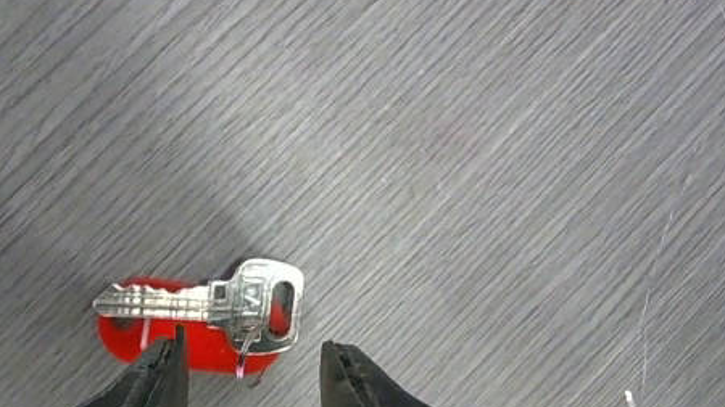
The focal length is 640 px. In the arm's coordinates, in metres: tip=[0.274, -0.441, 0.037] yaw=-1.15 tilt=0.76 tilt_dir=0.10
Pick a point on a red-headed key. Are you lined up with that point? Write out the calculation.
Red-headed key: pixel (240, 322)
Where the gripper would land if it went straight down: (239, 338)
Error right in the picture ≈ 0.000 m
Error up in the picture ≈ 0.004 m
Picture right, in the arm's axes = (cos(yaw), sin(yaw)) = (cos(-1.15), sin(-1.15)) = (0.408, -0.913)
Picture up, in the arm's axes = (-sin(yaw), cos(yaw)) = (0.913, 0.408)
Move = error right × picture right + error up × picture up = 0.000 × (0.408, -0.913) + 0.004 × (0.913, 0.408) = (0.004, 0.002) m
Target = tip + move = (0.274, -0.441) + (0.004, 0.002) = (0.278, -0.439) m
Distance to move = √(0.004² + 0.002²) = 0.004 m
Lined up (within 0.02 m)? 0.004 < 0.02, so yes
